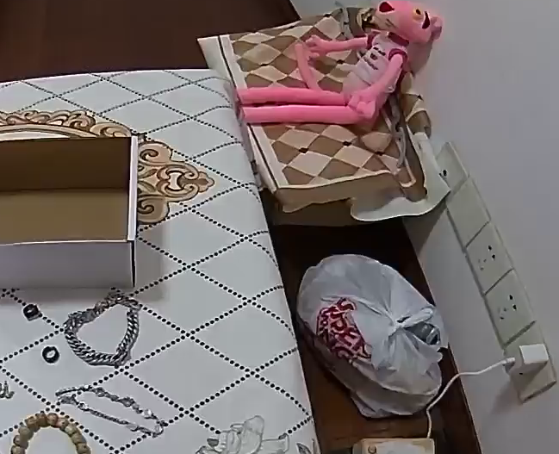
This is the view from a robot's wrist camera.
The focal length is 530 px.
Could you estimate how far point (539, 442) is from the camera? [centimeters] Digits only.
67.5
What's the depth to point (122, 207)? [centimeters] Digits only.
49.6
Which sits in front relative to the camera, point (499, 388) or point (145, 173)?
point (145, 173)
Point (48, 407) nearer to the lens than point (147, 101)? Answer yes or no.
yes
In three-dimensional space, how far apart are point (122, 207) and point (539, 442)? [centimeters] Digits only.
65.5
